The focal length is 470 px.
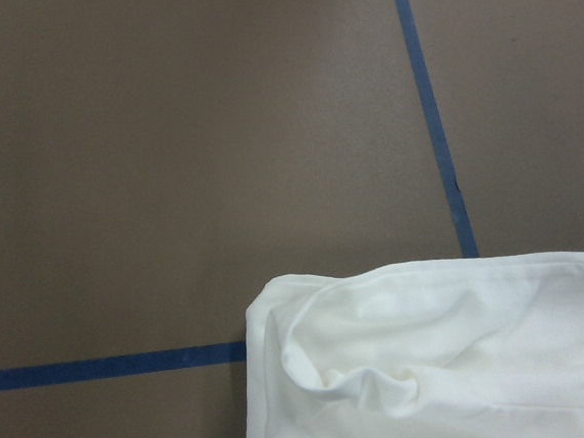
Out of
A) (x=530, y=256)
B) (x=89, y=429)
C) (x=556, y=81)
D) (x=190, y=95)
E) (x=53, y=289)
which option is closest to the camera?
(x=89, y=429)

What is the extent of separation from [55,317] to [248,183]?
12.4cm

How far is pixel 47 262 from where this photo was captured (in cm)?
25.1

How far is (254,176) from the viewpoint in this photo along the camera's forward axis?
278 millimetres

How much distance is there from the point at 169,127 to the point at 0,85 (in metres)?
0.105

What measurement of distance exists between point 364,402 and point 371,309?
1.80 inches

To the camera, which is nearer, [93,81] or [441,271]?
[441,271]

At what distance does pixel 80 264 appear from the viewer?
25.2 centimetres

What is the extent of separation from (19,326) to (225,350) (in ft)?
0.346

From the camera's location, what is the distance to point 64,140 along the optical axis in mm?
275

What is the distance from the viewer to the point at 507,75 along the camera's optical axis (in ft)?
1.044

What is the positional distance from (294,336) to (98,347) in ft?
0.327

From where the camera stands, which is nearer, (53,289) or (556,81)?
(53,289)

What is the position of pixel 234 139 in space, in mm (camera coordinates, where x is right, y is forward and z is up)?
(-34, 285, 48)

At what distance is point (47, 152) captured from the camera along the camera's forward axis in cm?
27.1

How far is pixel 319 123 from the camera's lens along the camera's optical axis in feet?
0.963

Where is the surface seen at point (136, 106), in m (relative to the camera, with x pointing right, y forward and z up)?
(-0.094, 0.286, 0.068)

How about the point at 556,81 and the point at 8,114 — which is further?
the point at 556,81

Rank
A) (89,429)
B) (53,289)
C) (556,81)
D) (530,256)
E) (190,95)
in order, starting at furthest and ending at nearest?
(556,81) → (190,95) → (530,256) → (53,289) → (89,429)

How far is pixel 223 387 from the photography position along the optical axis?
23.8 centimetres

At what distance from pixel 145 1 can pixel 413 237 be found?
0.230m

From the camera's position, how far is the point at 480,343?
247 millimetres

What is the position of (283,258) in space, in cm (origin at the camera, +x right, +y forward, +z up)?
(-0.5, 26.3, -2.2)
